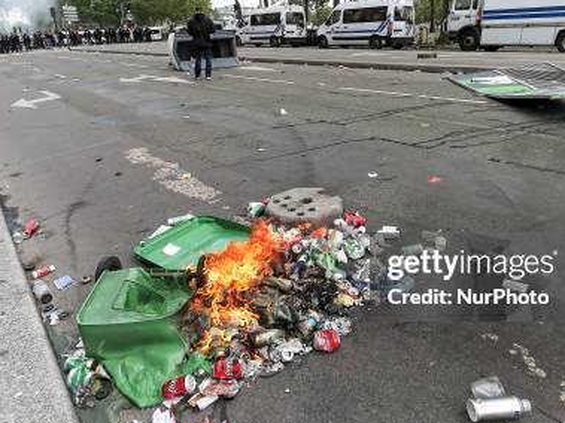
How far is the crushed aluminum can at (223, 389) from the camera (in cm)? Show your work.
Edges: (199, 387), (241, 389)
Real span ≈ 18.6 cm
Span in the image = √((241 - 199)² + (389 - 387)²) = 42 px
Focal length ≈ 440 px
Distance = focal length · real span / span in the image = 440 · 18.6 / 42 = 194.9 cm
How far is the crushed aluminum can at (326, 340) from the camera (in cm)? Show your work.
Edges: (312, 341), (341, 341)
Real span ≈ 14.3 cm
Span in the image = 341 - 312 = 29 px
Distance = focal length · real span / span in the image = 440 · 14.3 / 29 = 217.0 cm
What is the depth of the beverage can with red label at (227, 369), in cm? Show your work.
Edges: (212, 368), (242, 368)
Real span ≈ 14.0 cm
Span in the image = 242 - 212 = 30 px
Distance = focal length · real span / span in the image = 440 · 14.0 / 30 = 205.3 cm
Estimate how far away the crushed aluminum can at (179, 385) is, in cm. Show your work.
Edges: (161, 393), (196, 382)
Real span ≈ 16.3 cm
Span in the image = √((196 - 161)² + (393 - 382)²) = 37 px
Distance = focal length · real span / span in the image = 440 · 16.3 / 37 = 193.8 cm
